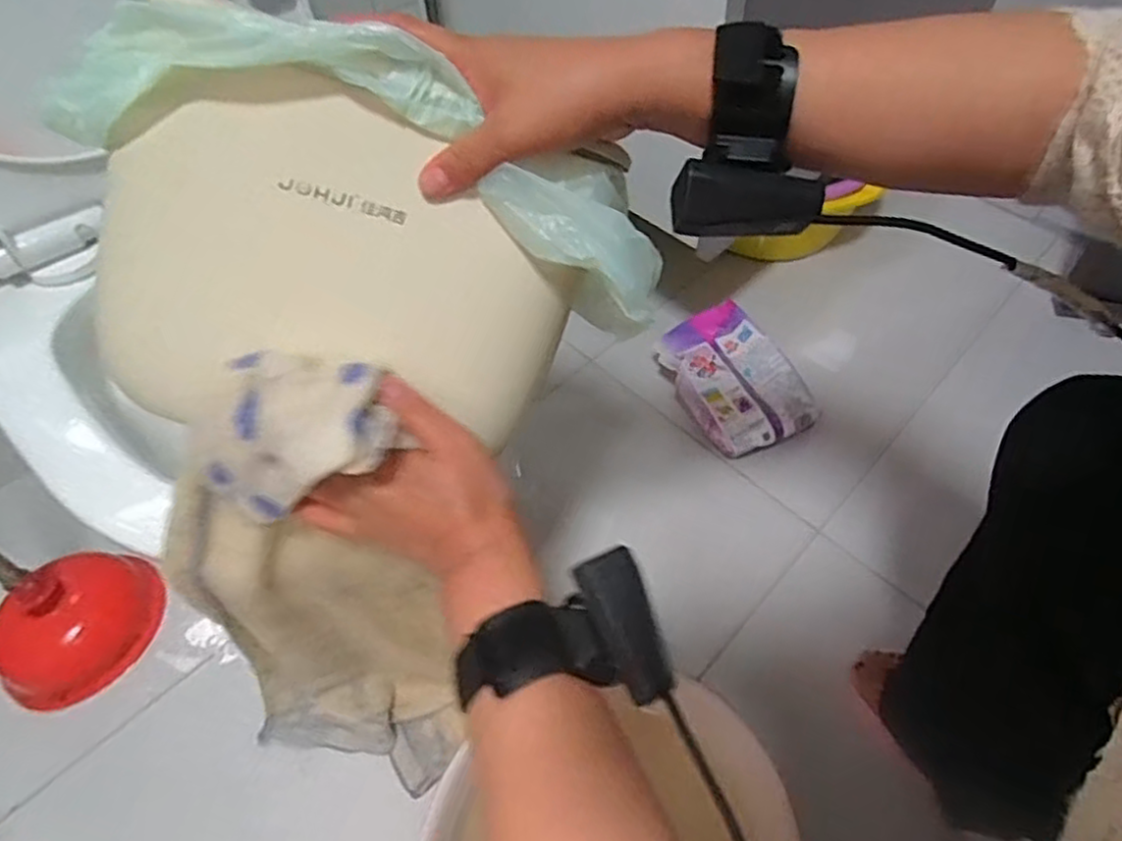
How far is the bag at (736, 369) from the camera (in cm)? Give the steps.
Edge pixels: (689, 317), (777, 444)
True size ≈ 21.6 cm
Size in the image = √((777 − 689)² + (444 − 317)²) = 155 px
Focal length ≈ 700 px
Depth = focal length × true size / size in the image = 700 × 21.6 / 155 = 97.5 cm
